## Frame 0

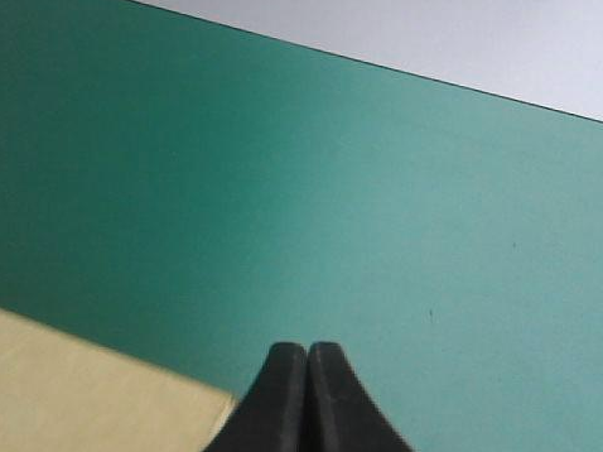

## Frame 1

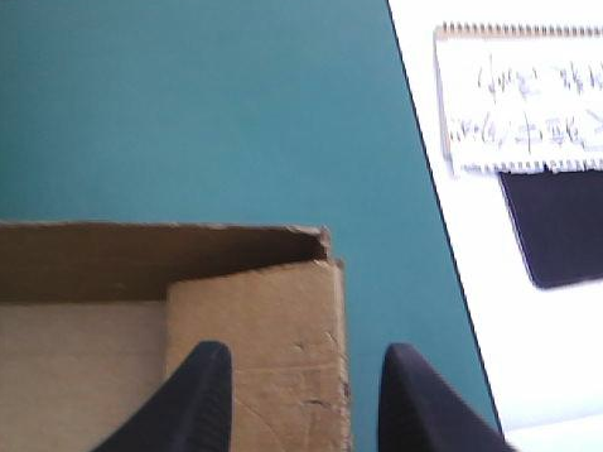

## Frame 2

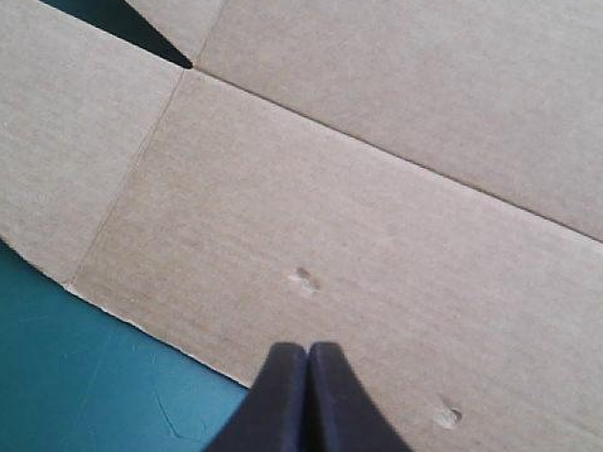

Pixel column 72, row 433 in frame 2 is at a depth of 224 millimeters.
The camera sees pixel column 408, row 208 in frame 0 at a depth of 511 millimeters.
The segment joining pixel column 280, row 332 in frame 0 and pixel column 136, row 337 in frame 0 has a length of 108 millimeters.
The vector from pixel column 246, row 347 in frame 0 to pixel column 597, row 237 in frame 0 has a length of 287 millimeters.
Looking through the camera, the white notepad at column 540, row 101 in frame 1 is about 467 millimeters away.
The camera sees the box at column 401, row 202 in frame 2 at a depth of 247 millimeters.
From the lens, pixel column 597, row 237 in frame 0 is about 495 millimeters away.
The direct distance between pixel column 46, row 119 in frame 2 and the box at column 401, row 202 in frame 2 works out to 148 millimeters.
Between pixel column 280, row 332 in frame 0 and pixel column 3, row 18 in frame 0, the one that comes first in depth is pixel column 280, row 332 in frame 0.
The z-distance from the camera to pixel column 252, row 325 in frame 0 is 472 millimeters.
